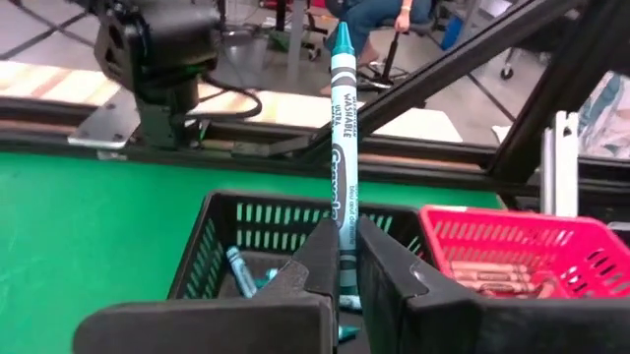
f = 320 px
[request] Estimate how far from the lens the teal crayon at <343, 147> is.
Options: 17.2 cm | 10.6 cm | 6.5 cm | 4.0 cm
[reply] 10.6 cm
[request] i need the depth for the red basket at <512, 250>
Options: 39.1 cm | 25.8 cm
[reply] 25.8 cm
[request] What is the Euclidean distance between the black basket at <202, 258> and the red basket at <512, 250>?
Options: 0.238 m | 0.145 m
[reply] 0.238 m
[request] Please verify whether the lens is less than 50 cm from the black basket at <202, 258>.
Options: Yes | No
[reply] Yes
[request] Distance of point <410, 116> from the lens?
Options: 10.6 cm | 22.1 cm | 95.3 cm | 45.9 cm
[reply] 45.9 cm
